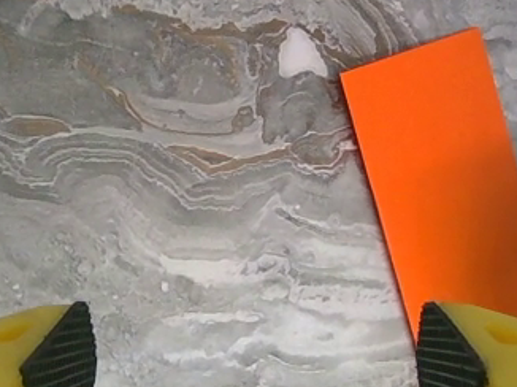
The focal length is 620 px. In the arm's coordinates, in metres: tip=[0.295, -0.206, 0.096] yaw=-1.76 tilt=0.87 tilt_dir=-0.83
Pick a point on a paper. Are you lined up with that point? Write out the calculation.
Paper: at (446, 175)
Spot straight below the gripper: (69, 296)
Offset right in the image ~ 0.149 m
Offset up in the image ~ 0.040 m
Image right, in the arm's axes = (cos(yaw), sin(yaw)) = (cos(-1.76), sin(-1.76)) = (-0.188, -0.982)
Image up, in the arm's axes = (-sin(yaw), cos(yaw)) = (0.982, -0.188)
Move = offset right * image right + offset up * image up = 0.149 * (-0.188, -0.982) + 0.040 * (0.982, -0.188) = (0.011, -0.154) m
Goal = tip + move = (0.295, -0.206) + (0.011, -0.154) = (0.306, -0.360) m
Length of the move = sqrt(0.011**2 + (-0.154)**2) = 0.154 m
Lined up (within 0.02 m)? 0.154 >= 0.02, so no
